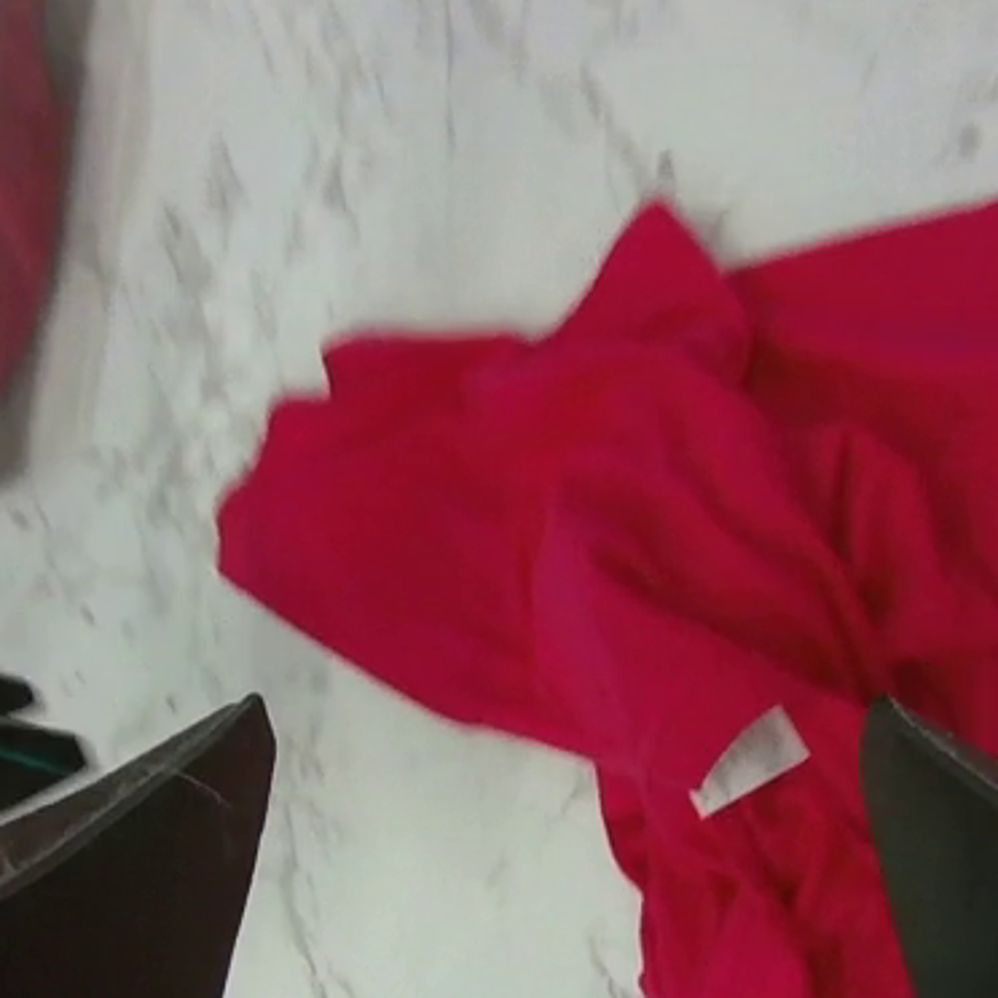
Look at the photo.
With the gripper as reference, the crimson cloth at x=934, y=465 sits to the right.
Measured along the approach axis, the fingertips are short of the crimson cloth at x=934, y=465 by 20 cm.
